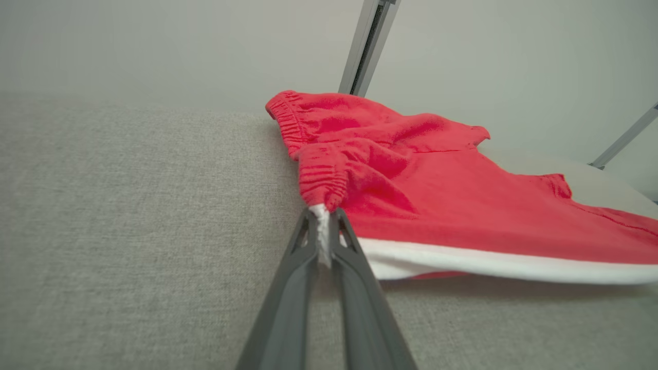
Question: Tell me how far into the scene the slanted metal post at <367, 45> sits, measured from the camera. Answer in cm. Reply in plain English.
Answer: The distance from the camera to the slanted metal post at <367, 45> is 53.2 cm.

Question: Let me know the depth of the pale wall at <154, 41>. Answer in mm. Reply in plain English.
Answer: The pale wall at <154, 41> lies at roughly 436 mm from the camera.

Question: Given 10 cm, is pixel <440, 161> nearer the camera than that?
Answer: Nope.

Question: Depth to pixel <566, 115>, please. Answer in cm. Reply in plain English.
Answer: The estimated depth of pixel <566, 115> from the camera is 73.4 cm.

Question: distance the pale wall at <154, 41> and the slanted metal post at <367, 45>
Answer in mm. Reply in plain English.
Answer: The pale wall at <154, 41> and the slanted metal post at <367, 45> are 409 mm apart.

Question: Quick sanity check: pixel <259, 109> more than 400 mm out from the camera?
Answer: Yep.

